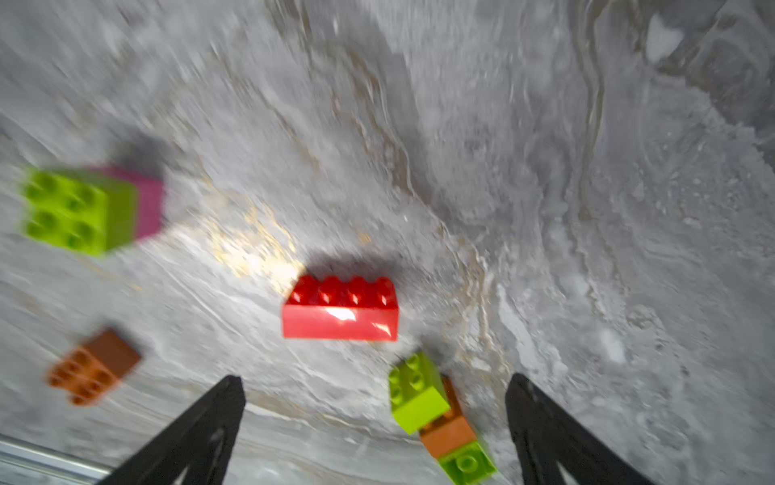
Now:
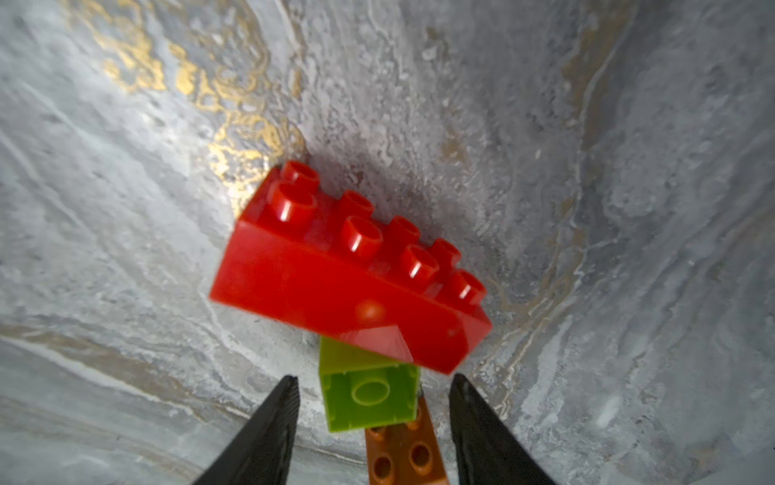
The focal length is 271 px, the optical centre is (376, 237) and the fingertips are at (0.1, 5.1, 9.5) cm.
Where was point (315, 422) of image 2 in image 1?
[377, 413]
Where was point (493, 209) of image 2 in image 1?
[402, 252]
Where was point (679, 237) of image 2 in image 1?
[532, 211]
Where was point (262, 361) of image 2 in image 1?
[329, 377]
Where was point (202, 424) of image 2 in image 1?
[315, 431]
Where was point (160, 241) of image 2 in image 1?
[266, 329]
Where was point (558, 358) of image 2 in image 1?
[518, 316]
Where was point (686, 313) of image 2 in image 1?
[594, 248]
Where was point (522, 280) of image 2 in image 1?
[446, 278]
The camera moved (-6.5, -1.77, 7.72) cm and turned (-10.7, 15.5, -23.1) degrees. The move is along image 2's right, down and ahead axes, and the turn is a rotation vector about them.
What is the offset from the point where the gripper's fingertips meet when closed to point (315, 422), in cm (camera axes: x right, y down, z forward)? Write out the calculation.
Match in image 1: (377, 413)
Lens distortion: small
With the camera's turn undone = (377, 413) rotated by (10.7, -15.5, 23.1) degrees = (248, 331)
Disparity in y = 331 − 422 = -91 px
Pixels from centre = 331 − 237 = 94 px
Depth = (focal length × move down − pixels from centre × move ahead) ÷ disparity = (271 × (-1.77) − 94 × 7.72) ÷ (-91) = (-479.67 − 725.68) ÷ (-91) = -1205.35 ÷ (-91) = 13.2 cm
Right of the camera ≈ -3.0 cm
Down from the camera ≈ 8.3 cm
Offset = (right, down, depth) − fingertips = (-3.0, 8.3, 13.2) − (0.1, 5.1, 9.5) = (-3.1, 3.2, 3.7) cm
Would the fingertips close on that exact spot? no
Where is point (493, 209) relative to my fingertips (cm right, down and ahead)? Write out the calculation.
Match in image 1: (402, 252)
Lens distortion: small
With the camera's turn undone = (402, 252) rotated by (10.7, -15.5, 23.1) degrees = (332, 196)
Disparity in x = 332 − 493 = -161 px
Pixels from centre = 332 − 376 = -44 px
Depth = (focal length × move right − pixels from centre × move ahead) ÷ disparity = (271 × (-6.5) − (-44) × 7.72) ÷ (-161) = (-1761.5 − (-339.68)) ÷ (-161) = -1421.82 ÷ (-161) = 8.8 cm
Right of the camera = (x − centre x) × depth ÷ focal length = (493 − 376) × 8.8 ÷ 271 = 3.8 cm
Down from the camera = (y − centre y) × depth ÷ focal length = (209 − 237) × 8.8 ÷ 271 = -0.9 cm
Offset = (right, down, depth) − fingertips = (3.8, -0.9, 8.8) − (0.1, 5.1, 9.5) = (3.7, -6.0, -0.7) cm
Would the fingertips close on that exact spot? no
